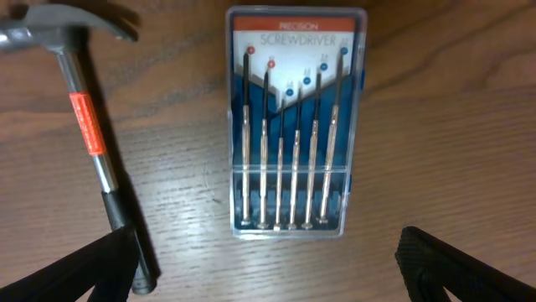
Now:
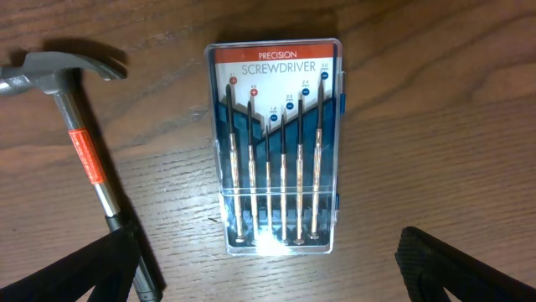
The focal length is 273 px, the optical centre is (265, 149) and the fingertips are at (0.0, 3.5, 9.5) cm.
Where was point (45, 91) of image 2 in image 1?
[48, 47]
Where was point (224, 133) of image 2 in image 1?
[238, 104]
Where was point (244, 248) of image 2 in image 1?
[249, 232]
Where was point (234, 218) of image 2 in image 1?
[241, 198]
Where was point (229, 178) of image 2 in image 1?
[239, 154]
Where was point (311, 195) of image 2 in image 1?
[323, 176]
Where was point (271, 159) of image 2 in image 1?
[284, 135]
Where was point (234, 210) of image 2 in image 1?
[242, 189]
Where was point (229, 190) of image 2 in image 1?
[238, 166]
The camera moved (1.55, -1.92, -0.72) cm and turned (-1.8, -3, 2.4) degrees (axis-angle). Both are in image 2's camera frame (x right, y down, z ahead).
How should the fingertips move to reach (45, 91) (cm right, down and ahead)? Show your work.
Match in image 1: (48, 47)
Lens distortion: small
With the camera's turn undone = (48, 47) rotated by (1.8, 3, -2.4) degrees = (64, 50)
Shift in y = 50 - 91 = -41 px
Pixels from centre = 50 - 149 = -99 px
Depth = (focal length · move down - pixels from centre · move ahead) / shift = (273 · (-1.92) - (-99) · (-0.72)) / (-41) = (-524.16 - 71.28) / (-41) = -595.44 / (-41) = 14.5 cm
Right of the camera ≈ -11.9 cm
Down from the camera ≈ -3.1 cm
Offset = (right, down, depth) - fingertips = (-11.9, -3.1, 14.5) - (0.0, 3.5, 9.5) = (-11.9, -6.6, 5.0) cm
Between the fingers? no
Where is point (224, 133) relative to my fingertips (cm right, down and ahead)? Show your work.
Match in image 1: (238, 104)
Lens distortion: small
With the camera's turn undone = (238, 104) rotated by (1.8, 3, -2.4) degrees = (250, 96)
Shift in y = 96 - 133 = -37 px
Pixels from centre = 96 - 149 = -53 px
Depth = (focal length · move down - pixels from centre · move ahead) / shift = (273 · (-1.92) - (-53) · (-0.72)) / (-37) = (-524.16 - 38.16) / (-37) = -562.32 / (-37) = 15.2 cm
Right of the camera = (x - centre x) · depth / focal length = (224 - 265) · 15.2 / 273 = -2.3 cm
Down from the camera = (y - centre y) · depth / focal length = (133 - 149) · 15.2 / 273 = -0.9 cm
Offset = (right, down, depth) - fingertips = (-2.3, -0.9, 15.2) - (0.0, 3.5, 9.5) = (-2.3, -4.4, 5.7) cm
Between the fingers? no
